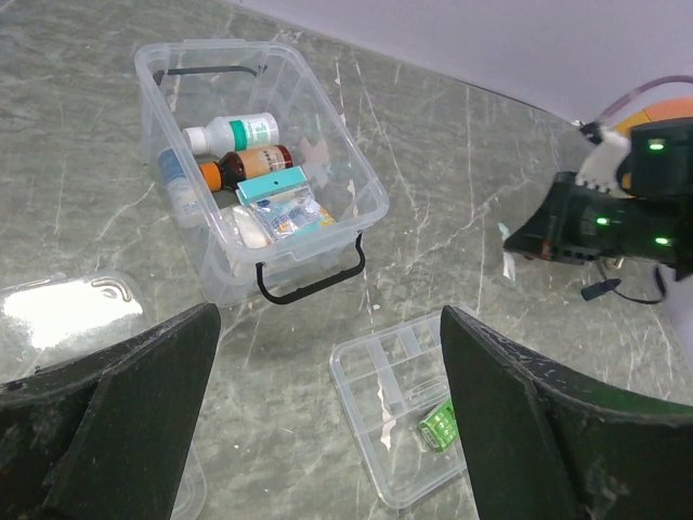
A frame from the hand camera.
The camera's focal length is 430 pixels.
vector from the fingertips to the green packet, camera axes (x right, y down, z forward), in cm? (9.2, 14.8, 28.0)
